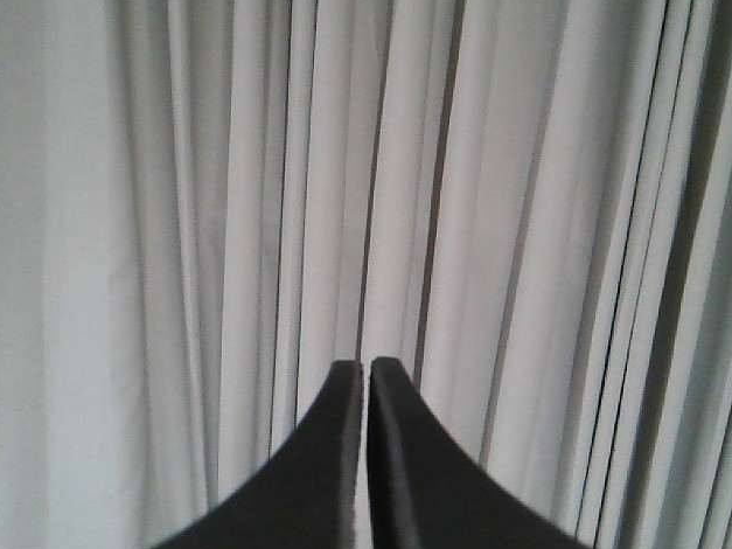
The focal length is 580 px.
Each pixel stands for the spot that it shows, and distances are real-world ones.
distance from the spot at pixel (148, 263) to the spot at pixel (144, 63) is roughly 0.302 meters
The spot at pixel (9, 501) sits 0.904 meters from the camera.
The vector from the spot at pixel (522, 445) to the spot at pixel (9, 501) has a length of 0.825 meters.
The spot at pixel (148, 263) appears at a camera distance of 0.921 meters.
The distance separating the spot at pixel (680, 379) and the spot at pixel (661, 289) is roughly 0.157 meters.
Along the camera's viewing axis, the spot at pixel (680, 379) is 0.960 meters out.
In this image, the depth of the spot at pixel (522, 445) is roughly 1.021 meters.
